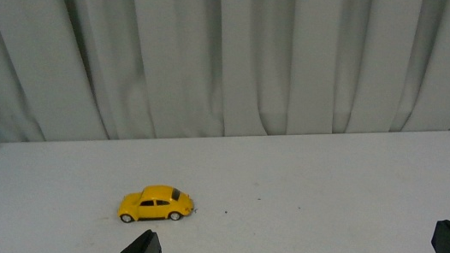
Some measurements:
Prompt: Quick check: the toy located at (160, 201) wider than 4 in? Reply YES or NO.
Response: NO.

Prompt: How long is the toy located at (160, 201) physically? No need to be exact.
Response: About 4 in.

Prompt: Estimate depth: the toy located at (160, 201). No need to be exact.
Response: About 17 in.

